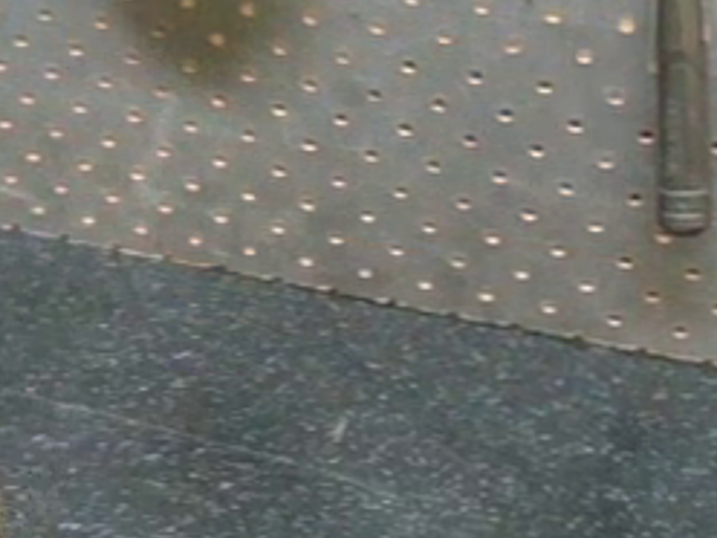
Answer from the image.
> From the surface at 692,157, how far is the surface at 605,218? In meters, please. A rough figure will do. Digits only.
0.04
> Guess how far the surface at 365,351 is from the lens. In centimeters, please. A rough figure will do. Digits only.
38
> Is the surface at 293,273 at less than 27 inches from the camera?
yes
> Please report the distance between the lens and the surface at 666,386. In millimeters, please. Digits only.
357
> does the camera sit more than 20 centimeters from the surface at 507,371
yes
